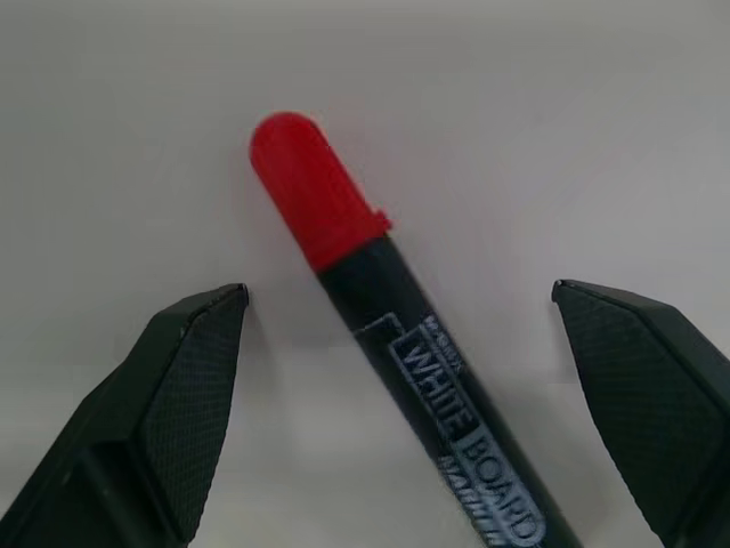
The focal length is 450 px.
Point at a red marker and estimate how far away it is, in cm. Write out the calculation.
Location: (371, 285)
Opposite edges: (371, 363), (441, 322)
Apparent size = sqrt((441 - 371)^2 + (363 - 322)^2) = 81 px
True size ≈ 1.7 cm
Depth = focal length * true size / apparent size = 450 * 1.7 / 81 = 9.4 cm
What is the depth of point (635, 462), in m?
0.073
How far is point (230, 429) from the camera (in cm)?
9.9
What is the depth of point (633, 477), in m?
0.073
